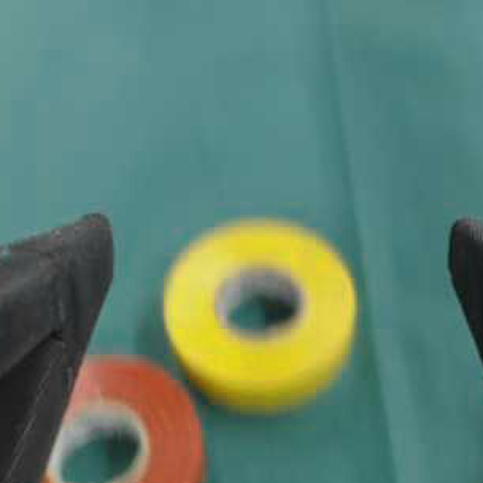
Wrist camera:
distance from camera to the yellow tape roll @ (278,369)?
Looks like 37.6 cm.
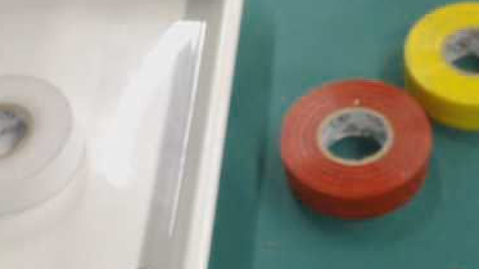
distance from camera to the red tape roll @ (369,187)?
Looks like 38.2 cm.
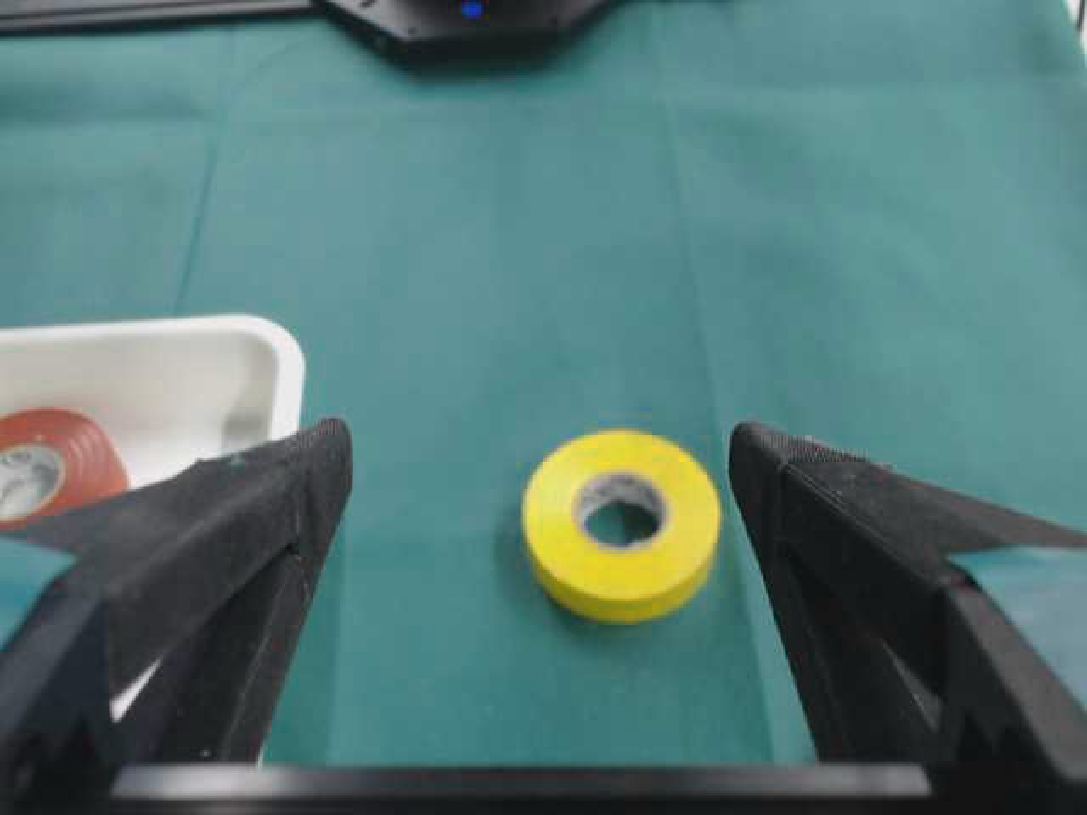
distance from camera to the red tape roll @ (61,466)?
Looks like 42.8 cm.
